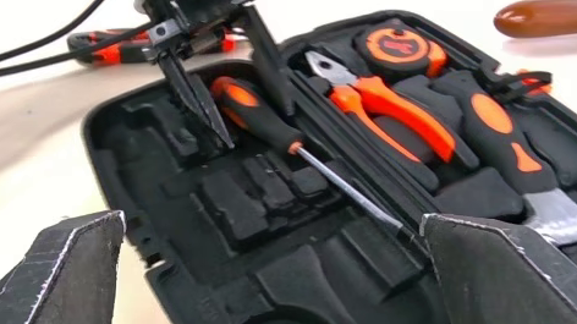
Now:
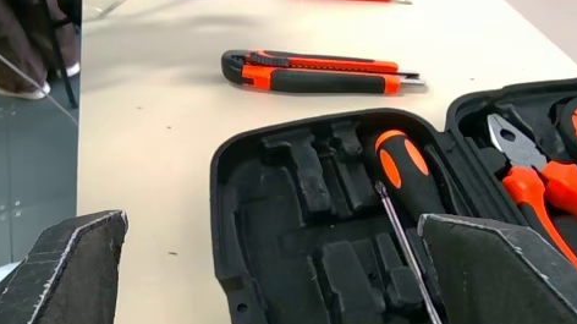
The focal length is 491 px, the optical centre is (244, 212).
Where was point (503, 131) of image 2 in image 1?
[320, 63]
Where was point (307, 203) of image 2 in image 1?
[179, 150]
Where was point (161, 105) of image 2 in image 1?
[14, 94]
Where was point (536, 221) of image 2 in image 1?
[361, 123]
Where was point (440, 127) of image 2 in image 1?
hidden
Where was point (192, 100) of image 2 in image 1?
[45, 85]
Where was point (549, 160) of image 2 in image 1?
[359, 77]
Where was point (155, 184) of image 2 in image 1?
[30, 165]
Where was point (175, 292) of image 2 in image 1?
hidden
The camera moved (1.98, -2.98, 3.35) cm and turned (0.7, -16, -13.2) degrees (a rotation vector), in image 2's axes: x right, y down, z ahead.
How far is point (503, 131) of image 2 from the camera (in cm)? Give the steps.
Same point in image 1: (320, 63)
Lens distortion: small
Without the rotation = (320, 63) rotated by (-0.7, 16, 13.2) degrees = (505, 95)
Shift in y = 95 - 131 = -36 px
Pixels from centre = 95 - 212 = -117 px
Depth = (focal length * move down - pixels from centre * move ahead) / shift = (491 * (-2.98) - (-117) * 3.35) / (-36) = (-1463.18 - (-391.95)) / (-36) = -1071.23 / (-36) = 29.8 cm
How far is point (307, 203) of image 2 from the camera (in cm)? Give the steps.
Same point in image 1: (179, 150)
Lens distortion: small
Without the rotation = (179, 150) rotated by (-0.7, 16, 13.2) degrees = (331, 158)
Shift in y = 158 - 203 = -45 px
Pixels from centre = 158 - 212 = -54 px
Depth = (focal length * move down - pixels from centre * move ahead) / shift = (491 * (-2.98) - (-54) * 3.35) / (-45) = (-1463.18 - (-180.9)) / (-45) = -1282.28 / (-45) = 28.5 cm
